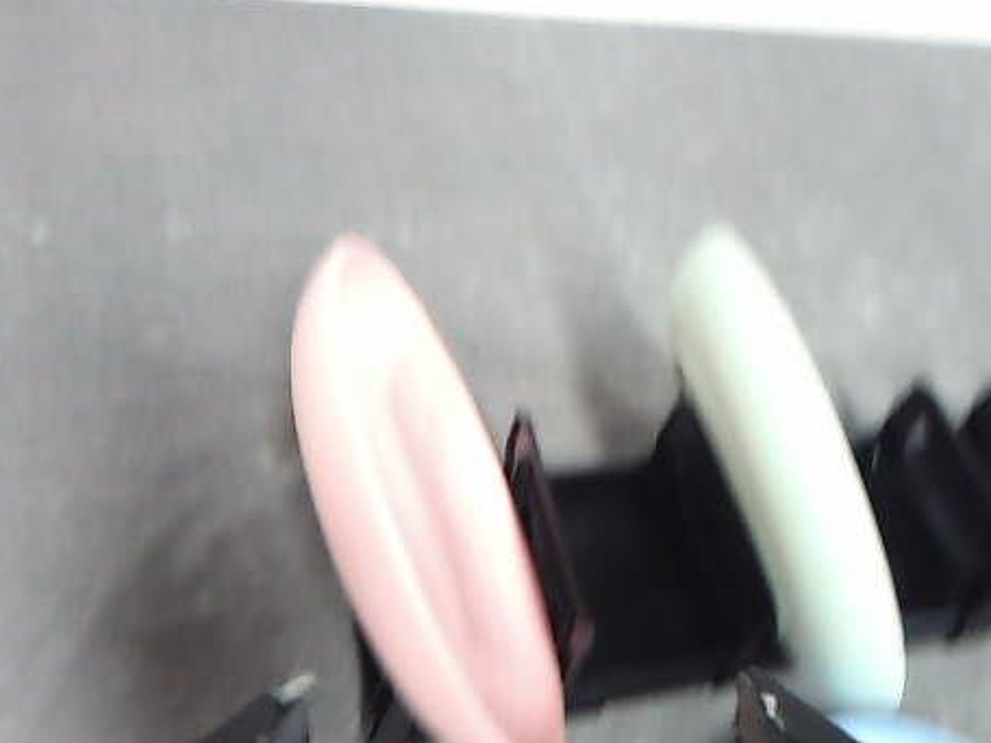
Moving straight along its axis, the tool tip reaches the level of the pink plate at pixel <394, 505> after 159mm.
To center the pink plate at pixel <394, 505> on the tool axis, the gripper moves 39mm to the left and 39mm down.
